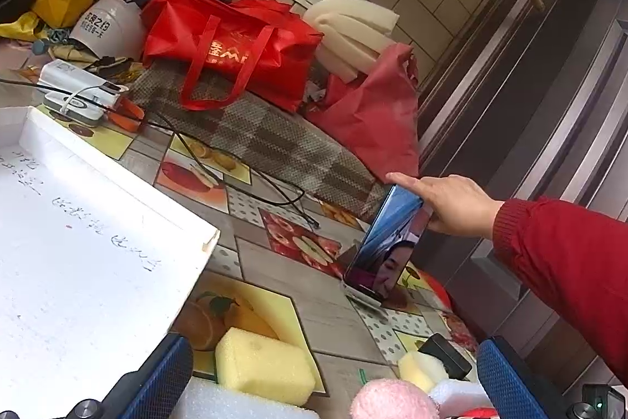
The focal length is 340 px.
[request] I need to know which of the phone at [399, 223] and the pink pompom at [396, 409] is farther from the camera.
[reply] phone
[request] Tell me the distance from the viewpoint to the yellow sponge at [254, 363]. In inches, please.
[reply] 7.4
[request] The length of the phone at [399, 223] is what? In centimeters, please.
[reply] 15.9
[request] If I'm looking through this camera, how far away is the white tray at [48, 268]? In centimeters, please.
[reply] 16.0
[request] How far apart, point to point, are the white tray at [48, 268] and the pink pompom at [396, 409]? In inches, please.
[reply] 10.0
